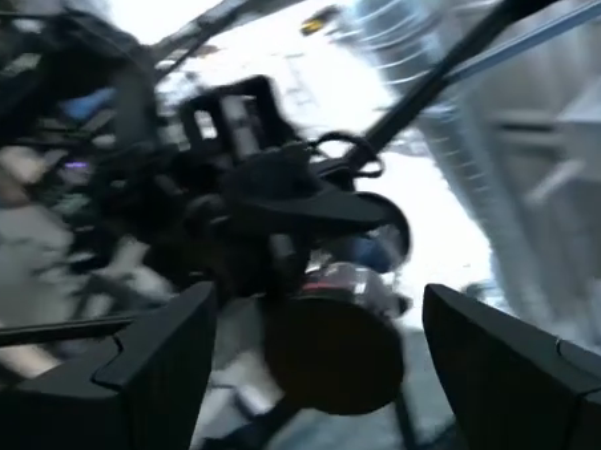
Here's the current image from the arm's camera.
[request] Estimate the camera's range to pixel <517, 247>. I need it in millimeters. Tell me briefly.
[reply] Approximately 3098 mm.
[request] Could you estimate how far pixel <145, 432> is from the camera? I need it in millimeters. Answer in a sentence.
[reply] I'd say 64 mm.
[request] What's the depth of pixel <533, 397> in this frame? I need it in millimeters. Answer in a sentence.
[reply] I'd estimate 67 mm.
[request] Need depth of pixel <47, 332> from the camera. I need it in millimeters. Tell me briefly.
[reply] Maybe 554 mm.
[request] Is pixel <44, 75> more than 200 mm from where the picture was taken? Write 1 for yes and 0 for no.
[reply] 1
[request] Give me the depth of pixel <180, 412>. I need it in millimeters. Tell me briefly.
[reply] Maybe 79 mm.
